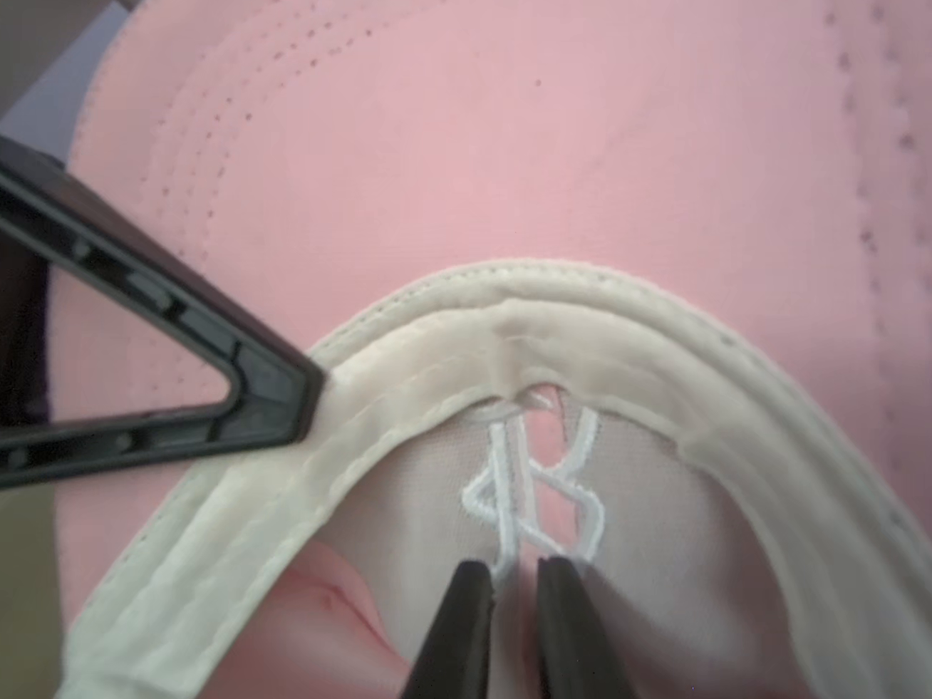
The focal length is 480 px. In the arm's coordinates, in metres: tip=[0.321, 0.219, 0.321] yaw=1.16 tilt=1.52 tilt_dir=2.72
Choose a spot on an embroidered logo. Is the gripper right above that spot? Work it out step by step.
Embroidered logo: at (531, 480)
Spot straight below the gripper: (494, 584)
Error right in the image ≈ 0.005 m
Error up in the image ≈ 0.006 m
Image right, in the arm's axes = (cos(yaw), sin(yaw)) = (cos(1.16), sin(1.16)) = (0.399, 0.917)
Image up, in the arm's axes = (-sin(yaw), cos(yaw)) = (-0.917, 0.399)
Move = error right × image right + error up × image up = 0.005 × (0.399, 0.917) + 0.006 × (-0.917, 0.399) = (-0.004, 0.007) m
Target = tip + move = (0.321, 0.219) + (-0.004, 0.007) = (0.317, 0.226) m
Length of the move = √((-0.004)² + 0.007²) = 0.008 m
Lined up (within 0.02 m)? 0.008 < 0.02, so yes
